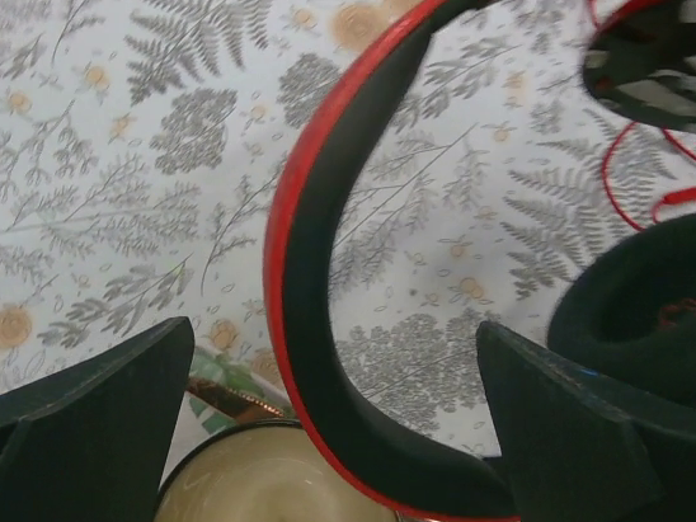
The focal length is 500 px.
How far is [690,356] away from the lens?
151 mm

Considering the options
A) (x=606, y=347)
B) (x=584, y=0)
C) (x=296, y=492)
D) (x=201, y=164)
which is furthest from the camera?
(x=584, y=0)

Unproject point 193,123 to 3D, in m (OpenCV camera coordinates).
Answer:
(-0.109, -0.096, 0.349)

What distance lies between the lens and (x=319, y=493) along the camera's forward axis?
29.1 centimetres

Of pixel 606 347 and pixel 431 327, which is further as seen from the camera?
pixel 431 327

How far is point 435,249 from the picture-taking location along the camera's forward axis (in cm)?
33.6

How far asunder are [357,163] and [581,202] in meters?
0.279

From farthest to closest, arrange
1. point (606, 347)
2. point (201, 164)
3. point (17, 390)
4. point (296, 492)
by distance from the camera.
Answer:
point (201, 164), point (296, 492), point (606, 347), point (17, 390)

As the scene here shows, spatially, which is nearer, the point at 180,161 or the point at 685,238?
the point at 685,238

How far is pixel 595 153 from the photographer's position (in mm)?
349

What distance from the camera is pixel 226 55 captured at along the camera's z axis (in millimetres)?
359

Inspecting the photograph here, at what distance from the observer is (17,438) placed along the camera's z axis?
67 mm

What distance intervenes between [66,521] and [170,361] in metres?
0.052

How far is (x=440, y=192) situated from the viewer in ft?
1.125

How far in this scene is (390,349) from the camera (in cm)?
32.4

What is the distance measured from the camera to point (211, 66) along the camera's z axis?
35.7 centimetres

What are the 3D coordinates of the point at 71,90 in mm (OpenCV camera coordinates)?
(-198, -122, 353)

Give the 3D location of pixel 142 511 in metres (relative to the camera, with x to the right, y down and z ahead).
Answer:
(-0.047, 0.057, 0.110)

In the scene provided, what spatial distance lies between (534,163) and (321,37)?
0.176 m

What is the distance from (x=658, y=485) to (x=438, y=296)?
0.267 m

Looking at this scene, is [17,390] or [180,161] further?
[180,161]

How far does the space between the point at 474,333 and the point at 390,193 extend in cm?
10.9

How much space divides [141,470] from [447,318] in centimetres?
24.6
